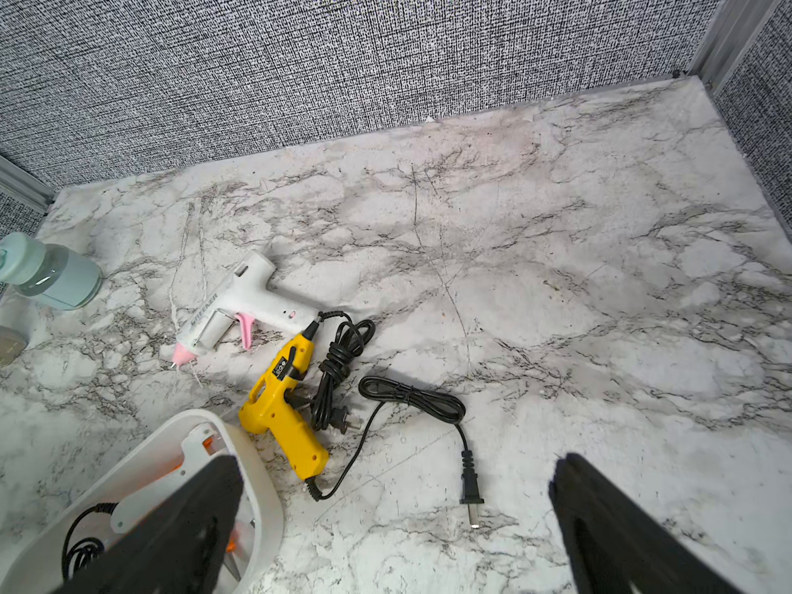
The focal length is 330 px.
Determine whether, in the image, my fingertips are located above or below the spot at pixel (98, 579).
above

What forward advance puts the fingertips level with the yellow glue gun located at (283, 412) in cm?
19.7

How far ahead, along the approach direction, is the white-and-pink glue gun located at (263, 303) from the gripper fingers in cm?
29.7

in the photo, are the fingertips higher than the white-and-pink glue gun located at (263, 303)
no

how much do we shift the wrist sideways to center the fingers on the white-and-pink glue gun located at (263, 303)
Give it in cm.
16.8 left

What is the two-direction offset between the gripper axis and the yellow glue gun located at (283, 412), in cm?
12.2 left, 17.9 down

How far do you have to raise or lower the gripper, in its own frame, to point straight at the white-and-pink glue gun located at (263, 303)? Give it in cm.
11.1 down

